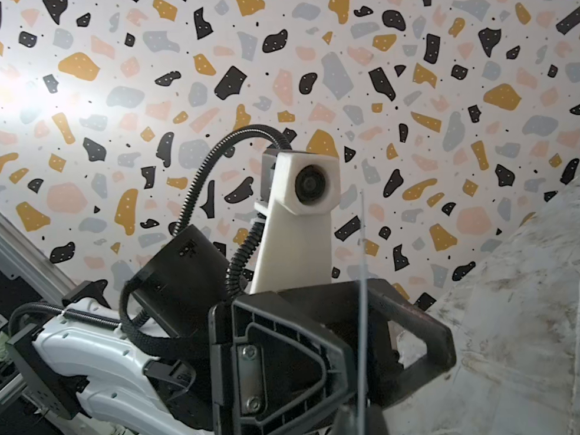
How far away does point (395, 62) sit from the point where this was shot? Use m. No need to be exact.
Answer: about 0.64 m
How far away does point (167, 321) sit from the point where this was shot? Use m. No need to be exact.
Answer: about 0.28 m
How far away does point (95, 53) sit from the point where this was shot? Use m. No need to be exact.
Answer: about 0.71 m
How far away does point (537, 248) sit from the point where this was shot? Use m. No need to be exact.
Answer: about 0.52 m
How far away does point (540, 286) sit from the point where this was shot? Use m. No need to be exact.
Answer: about 0.46 m
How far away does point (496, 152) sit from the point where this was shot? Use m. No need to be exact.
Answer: about 0.64 m
